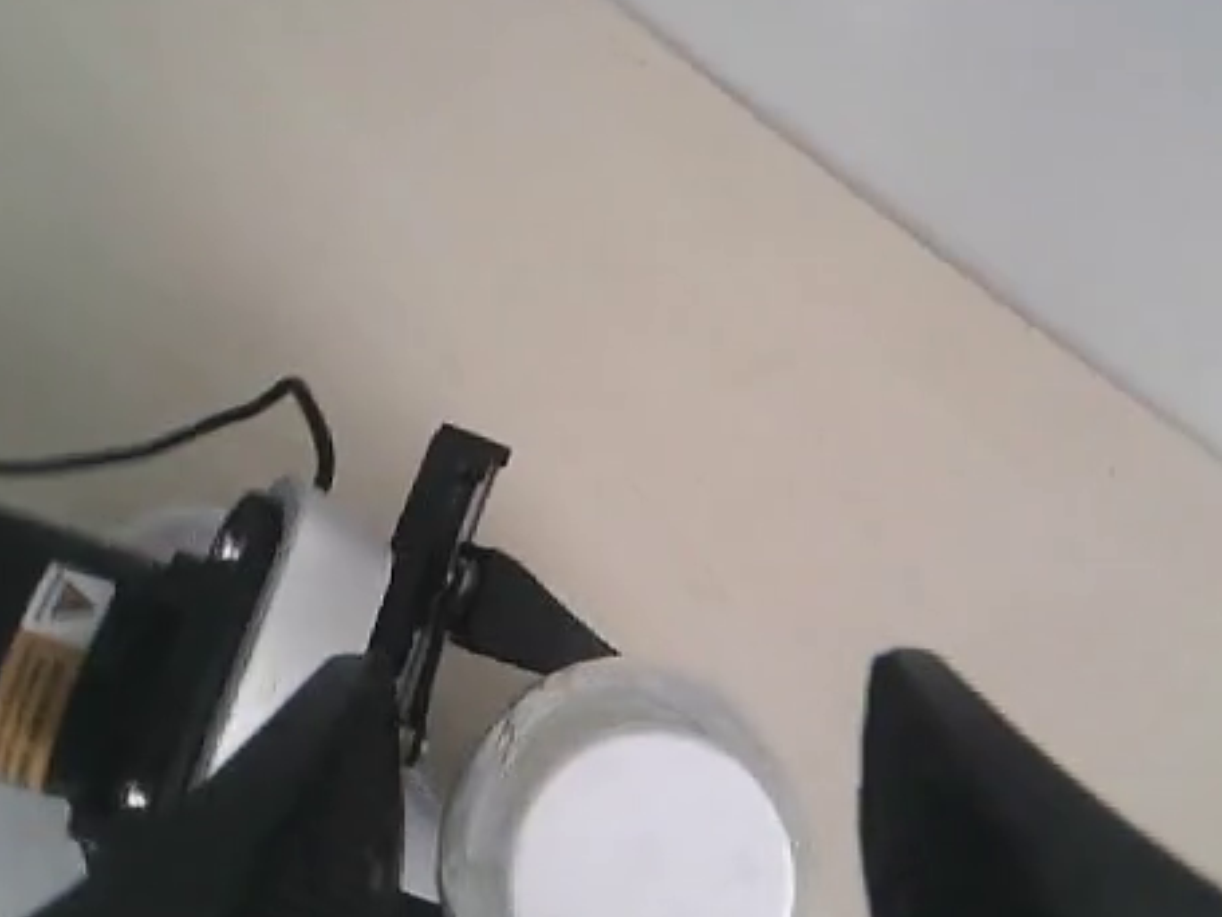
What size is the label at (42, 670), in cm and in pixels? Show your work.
Actual span ≈ 4.6 cm
Endpoints: (2, 780), (79, 571)
Span in the image = √((79 - 2)² + (780 - 571)²) = 223 px
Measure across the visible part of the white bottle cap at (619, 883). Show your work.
Actual span ≈ 3.4 cm
Endpoints: (510, 883), (794, 883)
Span in the image = 794 - 510 = 284 px
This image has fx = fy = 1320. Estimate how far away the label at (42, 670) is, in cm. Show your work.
Depth = focal length × actual span / span in the image = 1320 × 4.6 / 223 = 27.2 cm
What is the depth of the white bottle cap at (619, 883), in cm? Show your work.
Depth = focal length × actual span / span in the image = 1320 × 3.4 / 284 = 15.8 cm
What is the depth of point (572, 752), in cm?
16.8
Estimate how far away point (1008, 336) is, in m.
0.464
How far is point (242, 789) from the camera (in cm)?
9.1
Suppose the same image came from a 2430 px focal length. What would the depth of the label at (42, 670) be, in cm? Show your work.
Depth = focal length × actual span / span in the image = 2430 × 4.6 / 223 = 50.1 cm
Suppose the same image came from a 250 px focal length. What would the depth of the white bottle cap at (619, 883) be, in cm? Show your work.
Depth = focal length × actual span / span in the image = 250 × 3.4 / 284 = 3.0 cm
